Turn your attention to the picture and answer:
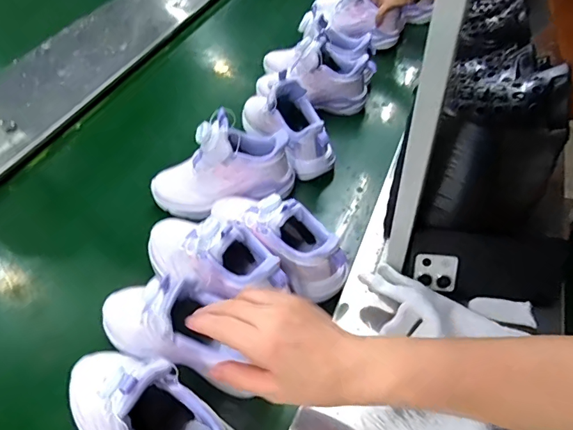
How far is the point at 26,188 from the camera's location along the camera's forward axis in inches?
27.65

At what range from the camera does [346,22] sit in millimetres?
940

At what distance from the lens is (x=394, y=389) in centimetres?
31.4

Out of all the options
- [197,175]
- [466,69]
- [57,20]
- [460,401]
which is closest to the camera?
[460,401]

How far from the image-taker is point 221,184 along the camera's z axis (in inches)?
24.57

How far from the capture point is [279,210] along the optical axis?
0.513 metres

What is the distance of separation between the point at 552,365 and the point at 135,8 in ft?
3.575

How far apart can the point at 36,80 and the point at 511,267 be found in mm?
870

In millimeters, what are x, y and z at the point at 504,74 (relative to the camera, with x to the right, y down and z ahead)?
(252, -162, 515)

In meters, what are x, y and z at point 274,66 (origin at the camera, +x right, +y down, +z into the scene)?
(-0.023, -0.289, 0.868)

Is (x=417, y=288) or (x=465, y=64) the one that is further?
(x=465, y=64)

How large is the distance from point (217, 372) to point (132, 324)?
0.636ft

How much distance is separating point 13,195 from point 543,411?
73.2 cm

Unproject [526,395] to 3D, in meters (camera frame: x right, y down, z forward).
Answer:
(0.165, 0.124, 0.307)

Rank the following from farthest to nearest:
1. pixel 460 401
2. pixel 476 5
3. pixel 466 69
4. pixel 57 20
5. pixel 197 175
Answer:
pixel 57 20, pixel 476 5, pixel 466 69, pixel 197 175, pixel 460 401

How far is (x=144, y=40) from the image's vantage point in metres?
0.972

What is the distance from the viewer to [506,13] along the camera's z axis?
747mm

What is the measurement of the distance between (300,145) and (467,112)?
0.260 meters

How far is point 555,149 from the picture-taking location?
0.441m

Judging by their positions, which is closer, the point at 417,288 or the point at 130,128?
the point at 417,288

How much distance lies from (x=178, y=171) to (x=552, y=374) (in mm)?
512

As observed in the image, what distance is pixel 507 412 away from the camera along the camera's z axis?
312 mm

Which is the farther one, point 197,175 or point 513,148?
point 197,175
